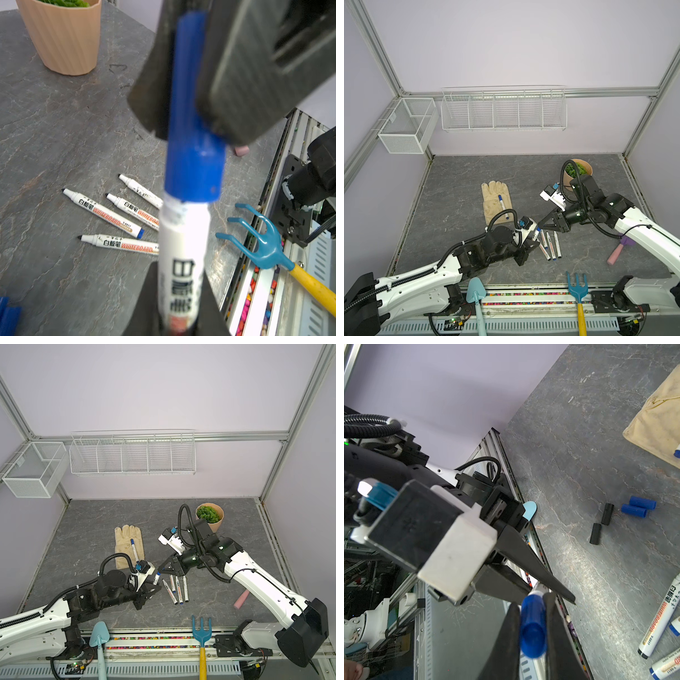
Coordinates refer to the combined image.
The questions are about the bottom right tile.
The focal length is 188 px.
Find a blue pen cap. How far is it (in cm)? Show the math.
Position in the image: (531, 632)
Edge pixels: (520, 626), (546, 625)
Size in the image = sqrt((546 - 520)^2 + (626 - 625)^2) = 26 px
Physical size ≈ 1.0 cm
Depth = focal length * physical size / size in the image = 188 * 1.0 / 26 = 7.2 cm
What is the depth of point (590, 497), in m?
0.359
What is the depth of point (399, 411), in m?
0.558
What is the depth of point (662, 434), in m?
0.299
